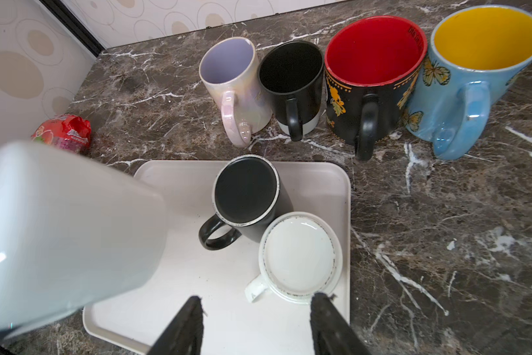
Any idea how wide the small white mug seen at (298,254) is, in inches?
Best guess: 3.1 in.
Please report the distance between the lens and the black mug seen at (246,190). Answer in inches.
9.4 in from the camera.
